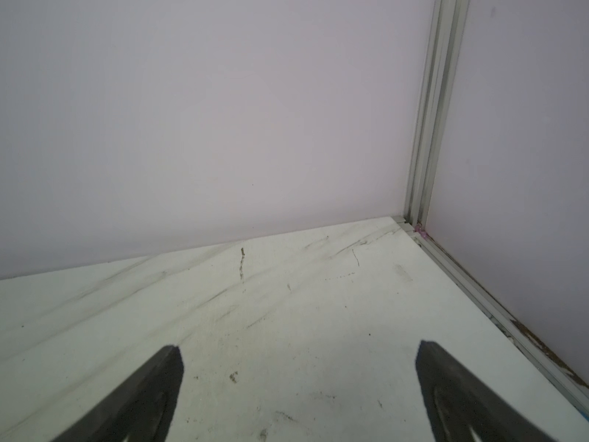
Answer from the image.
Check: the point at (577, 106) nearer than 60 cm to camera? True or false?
true

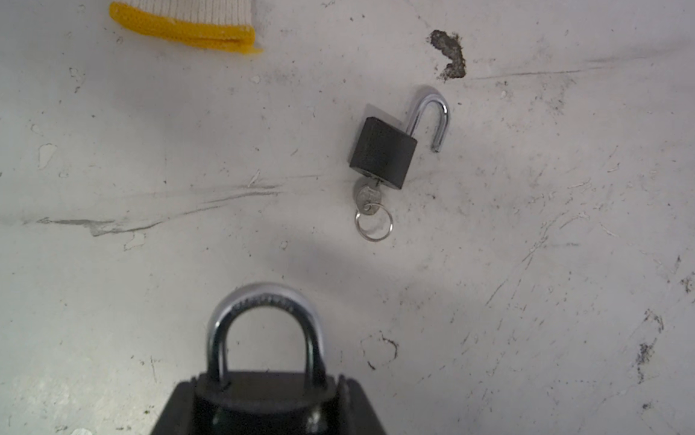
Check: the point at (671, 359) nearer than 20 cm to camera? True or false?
false

